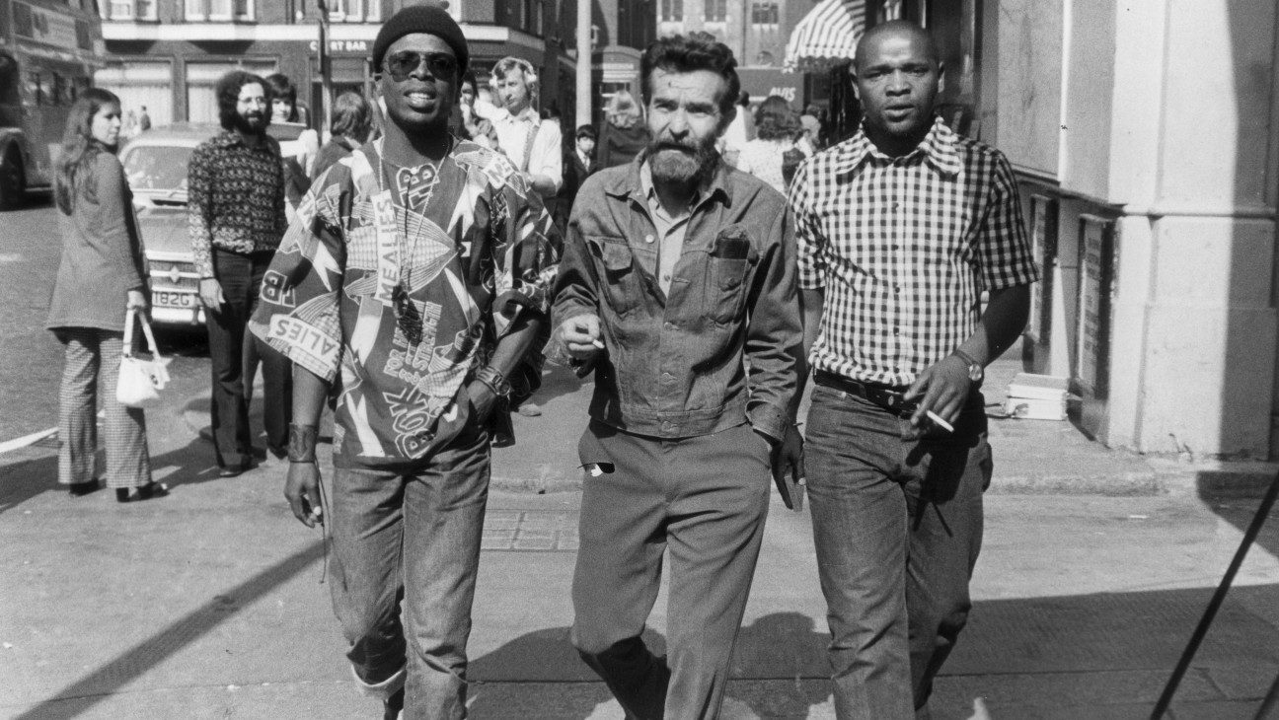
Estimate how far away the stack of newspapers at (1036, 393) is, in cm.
870.3
